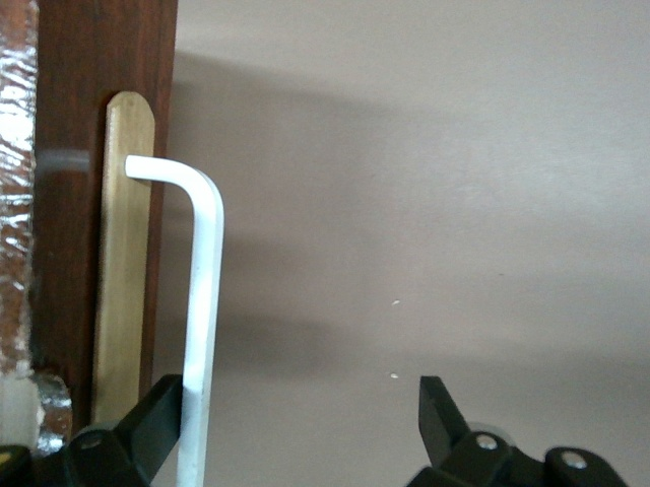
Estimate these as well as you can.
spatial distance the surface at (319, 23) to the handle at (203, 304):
22cm
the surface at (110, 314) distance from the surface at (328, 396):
19cm
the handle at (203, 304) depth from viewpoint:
13cm
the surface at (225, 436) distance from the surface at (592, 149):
33cm
